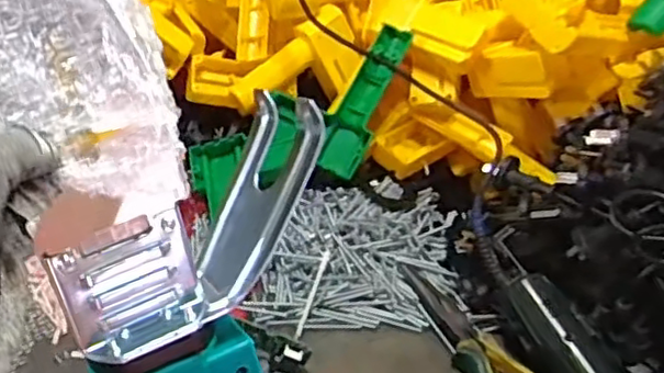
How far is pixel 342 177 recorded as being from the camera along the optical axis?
67.2 cm

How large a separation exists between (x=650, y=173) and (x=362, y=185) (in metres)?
0.231

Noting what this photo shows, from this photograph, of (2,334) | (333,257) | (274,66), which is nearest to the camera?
(2,334)

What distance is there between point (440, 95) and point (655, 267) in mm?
230

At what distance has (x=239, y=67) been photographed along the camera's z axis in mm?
712

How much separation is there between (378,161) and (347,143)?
44 millimetres

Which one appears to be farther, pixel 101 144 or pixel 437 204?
pixel 437 204

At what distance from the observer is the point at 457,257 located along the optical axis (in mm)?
665

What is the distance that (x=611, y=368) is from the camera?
1.882ft

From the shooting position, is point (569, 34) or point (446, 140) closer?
point (569, 34)

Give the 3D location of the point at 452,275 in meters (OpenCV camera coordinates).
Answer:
(0.103, 0.083, 0.656)

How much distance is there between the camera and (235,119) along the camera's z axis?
72.2 centimetres

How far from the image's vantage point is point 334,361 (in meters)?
0.576

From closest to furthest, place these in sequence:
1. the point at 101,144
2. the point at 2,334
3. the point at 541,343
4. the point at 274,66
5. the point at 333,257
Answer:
the point at 2,334, the point at 101,144, the point at 541,343, the point at 333,257, the point at 274,66

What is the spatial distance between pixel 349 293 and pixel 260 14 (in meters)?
0.303

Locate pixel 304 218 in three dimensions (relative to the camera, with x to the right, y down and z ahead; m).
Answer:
(-0.030, 0.032, 0.661)

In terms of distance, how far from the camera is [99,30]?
236 mm

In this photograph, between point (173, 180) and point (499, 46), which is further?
point (499, 46)

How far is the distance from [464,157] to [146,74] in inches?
20.61

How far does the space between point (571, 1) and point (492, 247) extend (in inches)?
8.38

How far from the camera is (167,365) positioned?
271 millimetres

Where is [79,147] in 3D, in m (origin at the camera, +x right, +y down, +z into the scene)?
(-0.095, -0.015, 0.242)

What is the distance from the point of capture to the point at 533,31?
0.637 meters
